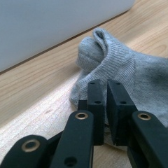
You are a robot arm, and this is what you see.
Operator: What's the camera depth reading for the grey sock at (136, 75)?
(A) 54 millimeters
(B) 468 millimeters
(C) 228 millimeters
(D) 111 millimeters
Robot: (D) 111 millimeters
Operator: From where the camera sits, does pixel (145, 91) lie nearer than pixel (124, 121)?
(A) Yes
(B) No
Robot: (B) No
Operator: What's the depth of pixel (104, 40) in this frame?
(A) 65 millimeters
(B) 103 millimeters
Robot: (B) 103 millimeters
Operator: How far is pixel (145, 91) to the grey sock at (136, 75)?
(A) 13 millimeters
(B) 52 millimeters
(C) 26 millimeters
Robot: (A) 13 millimeters
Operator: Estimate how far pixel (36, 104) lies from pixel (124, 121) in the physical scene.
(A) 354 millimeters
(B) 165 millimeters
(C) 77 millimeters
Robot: (C) 77 millimeters
